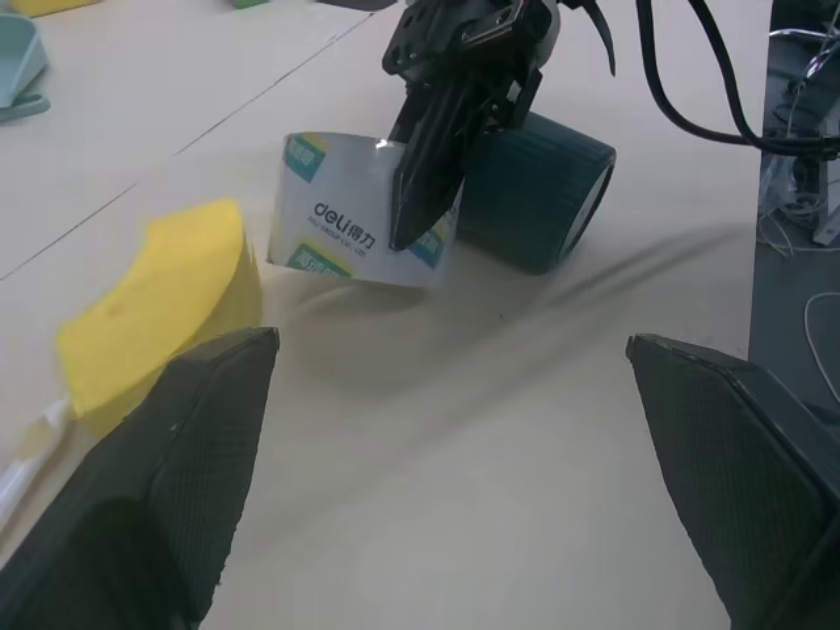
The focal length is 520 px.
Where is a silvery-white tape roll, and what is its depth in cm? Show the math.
Location: (330, 211)
Edge pixels: (355, 279), (377, 139)
Size in the image = √((377 - 355)² + (279 - 139)²) = 142 px
Physical size ≈ 6.4 cm
Distance = focal length · physical size / size in the image = 520 · 6.4 / 142 = 23.4 cm
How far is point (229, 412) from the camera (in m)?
0.075
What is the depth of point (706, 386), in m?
0.076
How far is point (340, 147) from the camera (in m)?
0.232
